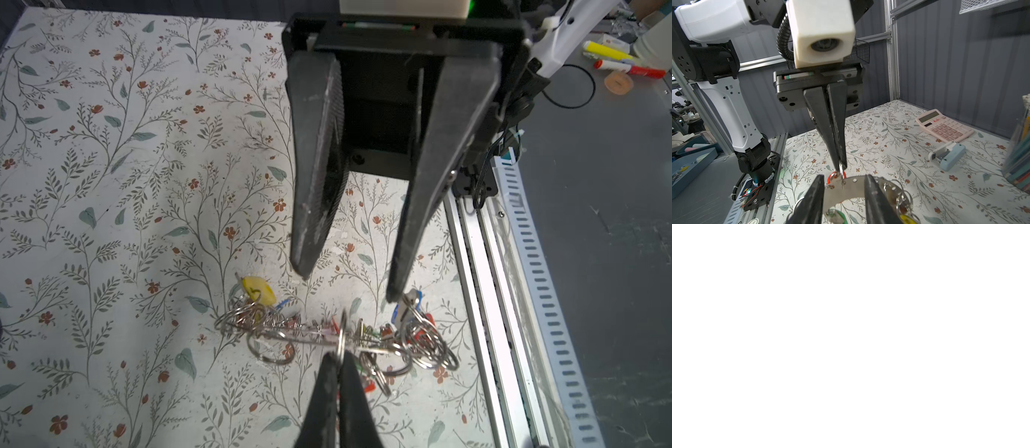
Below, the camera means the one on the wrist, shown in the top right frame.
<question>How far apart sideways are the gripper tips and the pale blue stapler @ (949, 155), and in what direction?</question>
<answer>29.1 centimeters right</answer>
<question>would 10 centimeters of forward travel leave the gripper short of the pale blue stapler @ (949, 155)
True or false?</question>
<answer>true</answer>
